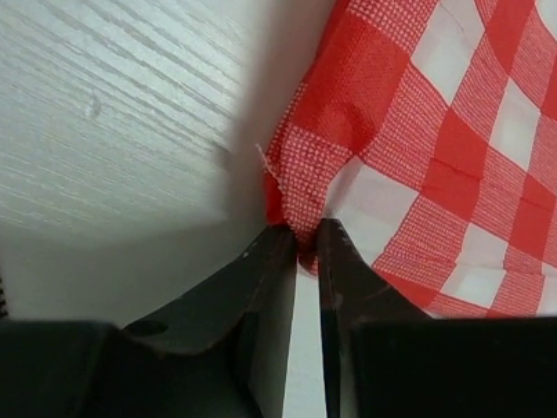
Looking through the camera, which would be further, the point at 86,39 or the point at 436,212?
the point at 436,212

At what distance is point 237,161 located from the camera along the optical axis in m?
0.142

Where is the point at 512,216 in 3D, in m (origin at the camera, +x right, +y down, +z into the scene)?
(0.094, 0.003, 0.209)

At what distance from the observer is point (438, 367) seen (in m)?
0.032

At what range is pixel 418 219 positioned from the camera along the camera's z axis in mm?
168

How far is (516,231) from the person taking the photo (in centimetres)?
21.2

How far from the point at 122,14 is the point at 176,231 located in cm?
5.2

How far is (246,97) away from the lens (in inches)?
5.48

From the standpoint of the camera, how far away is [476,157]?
0.185m

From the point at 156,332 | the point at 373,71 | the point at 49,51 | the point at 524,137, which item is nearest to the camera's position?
the point at 156,332

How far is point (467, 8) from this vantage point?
0.518 ft

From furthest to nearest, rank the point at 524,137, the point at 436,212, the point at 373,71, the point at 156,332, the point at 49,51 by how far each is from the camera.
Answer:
the point at 524,137
the point at 436,212
the point at 373,71
the point at 49,51
the point at 156,332

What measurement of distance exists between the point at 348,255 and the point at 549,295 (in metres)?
0.162

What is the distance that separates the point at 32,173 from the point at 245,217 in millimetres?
53

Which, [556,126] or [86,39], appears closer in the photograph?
[86,39]

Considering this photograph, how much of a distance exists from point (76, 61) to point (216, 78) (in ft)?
0.106

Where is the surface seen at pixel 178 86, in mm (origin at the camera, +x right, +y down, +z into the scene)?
(-23, -29, 128)

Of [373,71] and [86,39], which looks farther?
[373,71]

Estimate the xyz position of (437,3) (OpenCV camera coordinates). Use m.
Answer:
(0.045, -0.059, 0.147)

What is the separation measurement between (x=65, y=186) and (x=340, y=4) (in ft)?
0.269

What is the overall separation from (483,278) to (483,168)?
4.2cm

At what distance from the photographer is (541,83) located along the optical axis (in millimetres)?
205

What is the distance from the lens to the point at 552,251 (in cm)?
23.5
